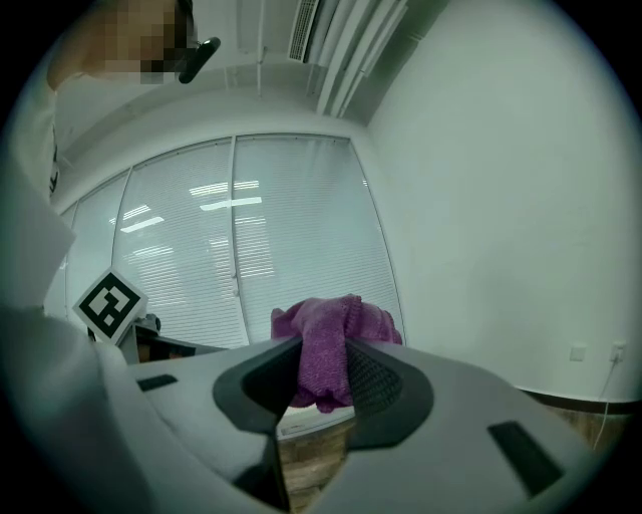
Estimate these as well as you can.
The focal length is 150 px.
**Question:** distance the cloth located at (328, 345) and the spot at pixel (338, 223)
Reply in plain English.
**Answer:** Estimated: 1070 mm.

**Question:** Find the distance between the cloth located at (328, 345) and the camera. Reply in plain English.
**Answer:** Around 93 mm.

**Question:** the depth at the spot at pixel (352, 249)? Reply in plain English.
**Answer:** It's about 1093 mm away.

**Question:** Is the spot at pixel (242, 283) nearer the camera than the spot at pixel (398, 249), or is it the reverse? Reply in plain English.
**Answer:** The spot at pixel (242, 283), it seems.

